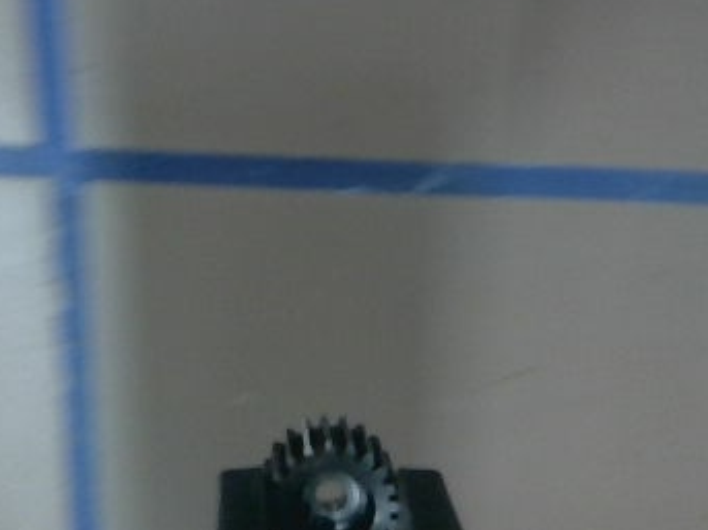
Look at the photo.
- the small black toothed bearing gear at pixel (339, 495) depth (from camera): 15 centimeters
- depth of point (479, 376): 30 centimeters
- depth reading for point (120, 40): 25 centimeters
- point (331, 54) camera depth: 25 centimeters
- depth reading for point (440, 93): 26 centimeters
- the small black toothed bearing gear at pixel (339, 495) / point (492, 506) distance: 18 centimeters
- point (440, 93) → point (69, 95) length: 10 centimeters
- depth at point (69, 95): 25 centimeters
